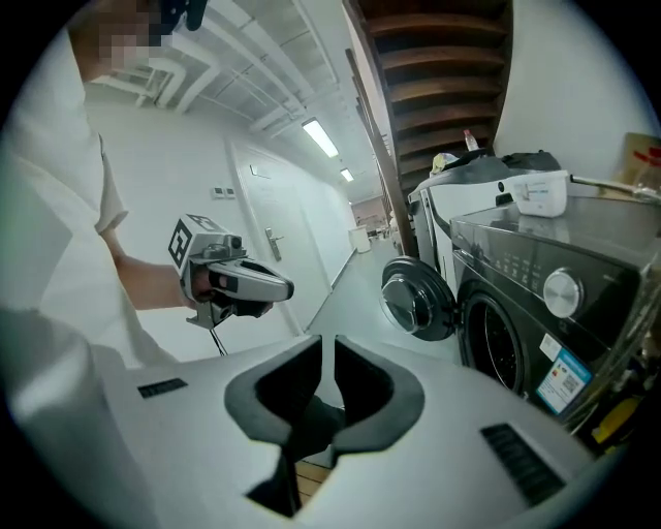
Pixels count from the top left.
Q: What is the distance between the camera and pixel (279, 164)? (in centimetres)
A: Roughly 183.6 cm.
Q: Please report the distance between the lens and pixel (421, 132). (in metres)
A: About 1.128 m from the camera.
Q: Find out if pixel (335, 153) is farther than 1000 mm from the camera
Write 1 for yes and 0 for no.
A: 1
